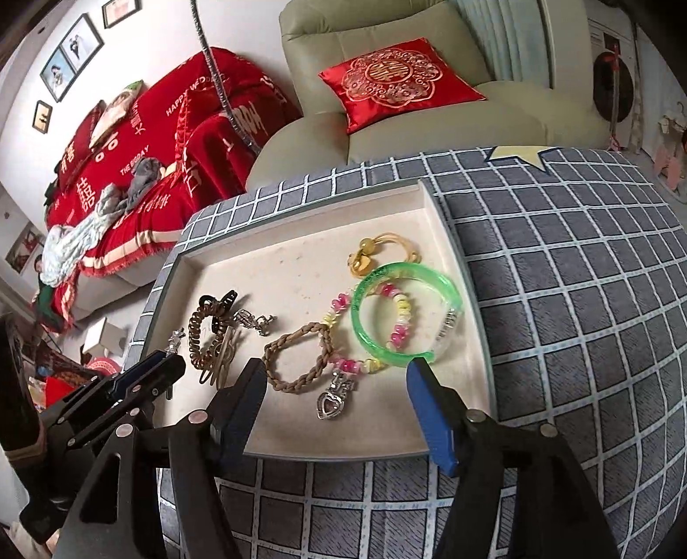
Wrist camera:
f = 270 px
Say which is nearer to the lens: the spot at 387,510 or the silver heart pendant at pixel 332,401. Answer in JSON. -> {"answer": "spot at 387,510"}
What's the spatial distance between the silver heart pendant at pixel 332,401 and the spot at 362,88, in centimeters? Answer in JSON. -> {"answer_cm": 79.9}
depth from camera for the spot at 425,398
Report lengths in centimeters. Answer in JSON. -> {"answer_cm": 8.7}
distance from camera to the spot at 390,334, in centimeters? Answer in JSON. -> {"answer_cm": 18.2}
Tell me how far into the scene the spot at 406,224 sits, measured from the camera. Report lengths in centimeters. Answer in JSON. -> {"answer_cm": 24.0}
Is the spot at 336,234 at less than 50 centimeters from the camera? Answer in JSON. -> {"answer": true}
